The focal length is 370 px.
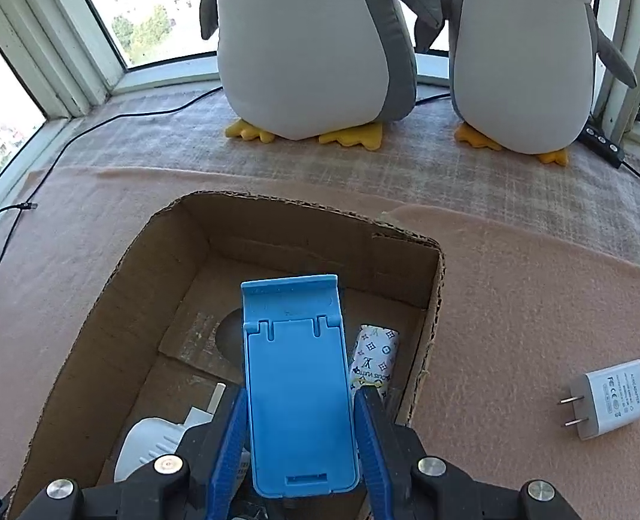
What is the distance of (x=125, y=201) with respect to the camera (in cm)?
32.4

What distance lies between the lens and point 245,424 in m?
0.100

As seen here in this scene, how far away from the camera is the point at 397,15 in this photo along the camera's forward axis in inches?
9.49

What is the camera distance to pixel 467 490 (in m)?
0.062

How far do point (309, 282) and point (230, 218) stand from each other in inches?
4.05

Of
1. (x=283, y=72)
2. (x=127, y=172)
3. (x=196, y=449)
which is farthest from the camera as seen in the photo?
(x=127, y=172)

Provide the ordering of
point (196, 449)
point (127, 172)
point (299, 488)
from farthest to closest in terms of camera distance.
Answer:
1. point (127, 172)
2. point (299, 488)
3. point (196, 449)

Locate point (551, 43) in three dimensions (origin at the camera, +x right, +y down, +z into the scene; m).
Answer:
(0.160, -0.155, 0.187)

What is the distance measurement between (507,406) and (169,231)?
8.86 inches

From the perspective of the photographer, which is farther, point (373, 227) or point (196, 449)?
point (373, 227)

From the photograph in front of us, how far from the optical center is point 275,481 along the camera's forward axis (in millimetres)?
104

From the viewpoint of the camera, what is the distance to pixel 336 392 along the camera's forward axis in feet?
0.389

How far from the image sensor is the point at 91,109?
491 mm

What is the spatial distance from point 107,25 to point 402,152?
496 mm

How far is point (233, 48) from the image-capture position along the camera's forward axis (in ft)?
0.880

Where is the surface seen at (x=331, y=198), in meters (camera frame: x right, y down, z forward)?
(0.009, -0.046, 0.276)

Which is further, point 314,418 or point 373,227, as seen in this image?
point 373,227

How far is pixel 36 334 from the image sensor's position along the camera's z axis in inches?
10.10

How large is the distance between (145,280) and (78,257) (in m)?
0.150

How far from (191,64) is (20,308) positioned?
38.0cm

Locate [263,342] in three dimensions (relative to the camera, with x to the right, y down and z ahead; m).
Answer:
(-0.020, 0.029, 0.126)

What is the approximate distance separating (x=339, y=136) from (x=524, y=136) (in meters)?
0.156

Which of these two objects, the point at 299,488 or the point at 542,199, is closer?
the point at 299,488
